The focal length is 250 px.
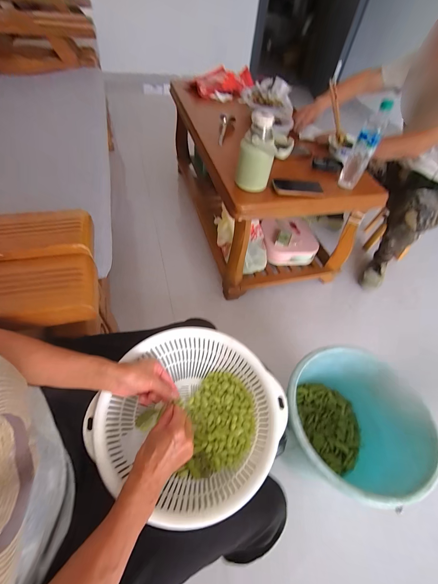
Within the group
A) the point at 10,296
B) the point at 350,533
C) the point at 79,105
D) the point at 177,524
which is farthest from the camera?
the point at 79,105

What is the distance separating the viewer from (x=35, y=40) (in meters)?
1.476

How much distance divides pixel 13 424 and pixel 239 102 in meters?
1.525

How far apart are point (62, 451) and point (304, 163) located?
106.4 centimetres

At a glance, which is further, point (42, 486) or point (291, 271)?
point (291, 271)

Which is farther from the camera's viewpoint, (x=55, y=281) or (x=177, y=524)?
(x=55, y=281)

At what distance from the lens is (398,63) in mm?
1004

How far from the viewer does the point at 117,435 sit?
1.186 feet

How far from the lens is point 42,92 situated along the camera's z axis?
1.384 meters

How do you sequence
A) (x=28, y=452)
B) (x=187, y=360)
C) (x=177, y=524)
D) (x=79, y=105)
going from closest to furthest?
(x=28, y=452) → (x=177, y=524) → (x=187, y=360) → (x=79, y=105)

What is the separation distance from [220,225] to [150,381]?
32.49 inches

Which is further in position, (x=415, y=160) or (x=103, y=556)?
(x=415, y=160)

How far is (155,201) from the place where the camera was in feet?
6.204

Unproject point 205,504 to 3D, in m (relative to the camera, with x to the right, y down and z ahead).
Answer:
(-0.018, 0.294, 0.307)

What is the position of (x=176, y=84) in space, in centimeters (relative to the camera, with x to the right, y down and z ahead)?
(-21.4, -100.3, 134.0)

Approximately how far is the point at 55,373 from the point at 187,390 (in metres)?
0.220

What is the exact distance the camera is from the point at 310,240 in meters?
1.162

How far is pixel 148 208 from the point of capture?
1903 millimetres

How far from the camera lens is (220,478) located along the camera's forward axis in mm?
350

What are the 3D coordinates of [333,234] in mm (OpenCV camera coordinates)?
(664, -319, 1497)

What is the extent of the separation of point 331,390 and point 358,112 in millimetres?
1199

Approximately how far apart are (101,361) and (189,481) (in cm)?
23.6

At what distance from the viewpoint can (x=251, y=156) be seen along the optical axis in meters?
0.740
